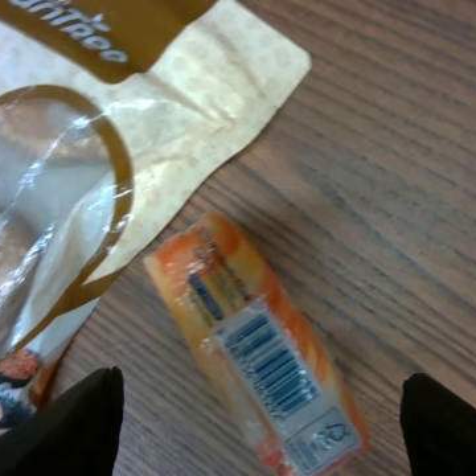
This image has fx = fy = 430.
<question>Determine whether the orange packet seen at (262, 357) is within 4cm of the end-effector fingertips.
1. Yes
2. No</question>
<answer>1</answer>
